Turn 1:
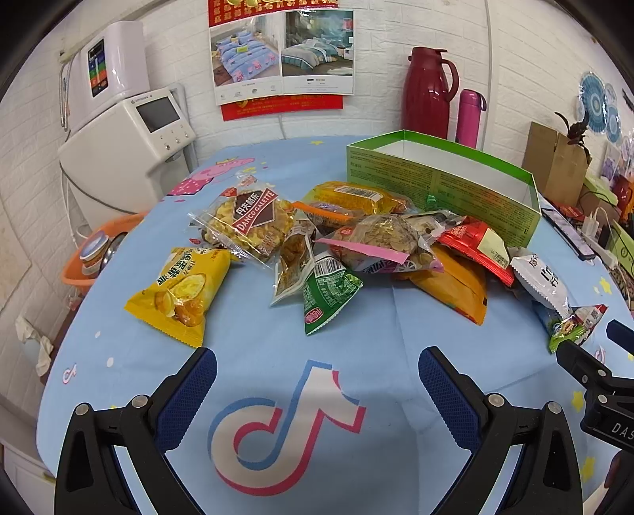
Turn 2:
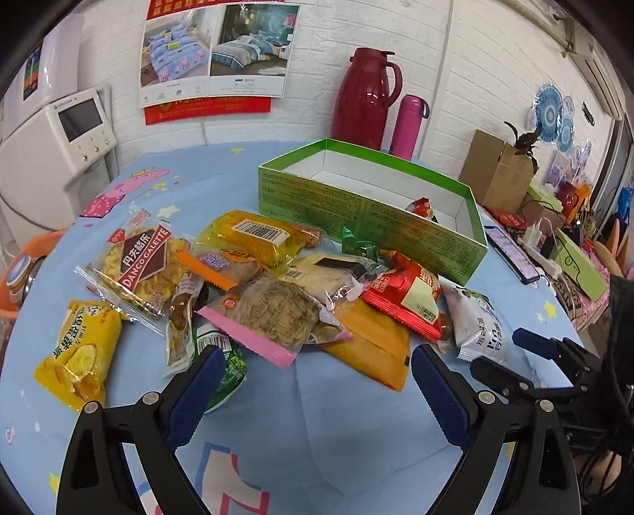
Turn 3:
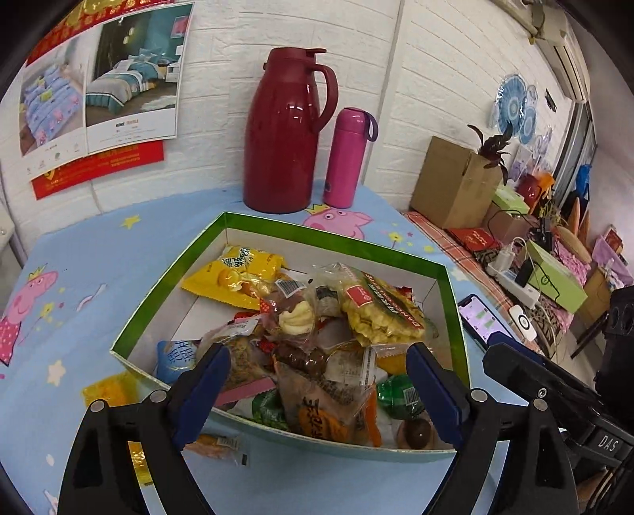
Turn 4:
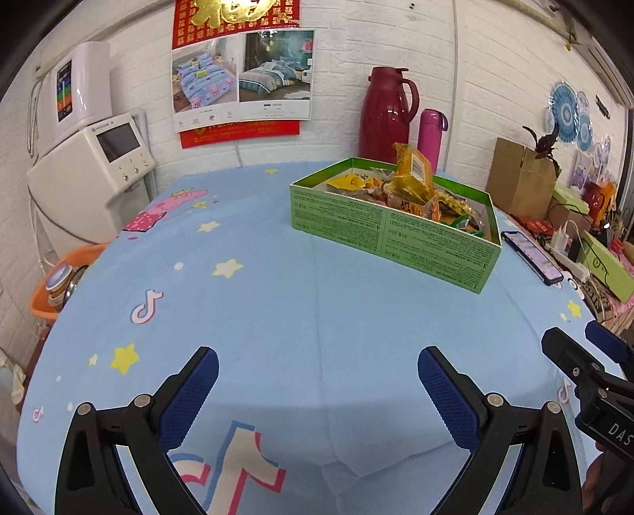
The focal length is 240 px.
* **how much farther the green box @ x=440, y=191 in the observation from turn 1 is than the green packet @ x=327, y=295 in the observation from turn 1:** 0.087 metres
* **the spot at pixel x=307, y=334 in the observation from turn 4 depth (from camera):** 0.217 metres
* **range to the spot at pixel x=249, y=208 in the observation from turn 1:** 0.246 metres
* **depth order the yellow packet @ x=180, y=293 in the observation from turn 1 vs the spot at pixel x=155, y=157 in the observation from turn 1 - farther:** the spot at pixel x=155, y=157 in the observation from turn 1
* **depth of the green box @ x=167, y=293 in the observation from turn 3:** 0.197 metres
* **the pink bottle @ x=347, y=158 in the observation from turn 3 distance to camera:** 0.399 metres
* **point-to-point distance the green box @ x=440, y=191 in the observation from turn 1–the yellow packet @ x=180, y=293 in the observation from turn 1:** 0.302 metres
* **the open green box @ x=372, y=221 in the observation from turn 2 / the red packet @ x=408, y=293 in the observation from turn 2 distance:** 0.093 metres
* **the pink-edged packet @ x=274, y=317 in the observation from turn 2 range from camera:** 0.129 metres
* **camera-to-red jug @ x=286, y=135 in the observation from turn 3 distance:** 0.340 metres
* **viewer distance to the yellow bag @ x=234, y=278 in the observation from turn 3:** 0.227 metres
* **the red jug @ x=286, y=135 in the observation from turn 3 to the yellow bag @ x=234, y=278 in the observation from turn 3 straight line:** 0.257 metres
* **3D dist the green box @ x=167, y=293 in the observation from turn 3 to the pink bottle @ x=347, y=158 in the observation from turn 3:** 0.362 metres
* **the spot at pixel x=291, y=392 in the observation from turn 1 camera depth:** 0.153 metres
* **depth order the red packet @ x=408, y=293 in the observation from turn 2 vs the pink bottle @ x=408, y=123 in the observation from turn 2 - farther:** the pink bottle
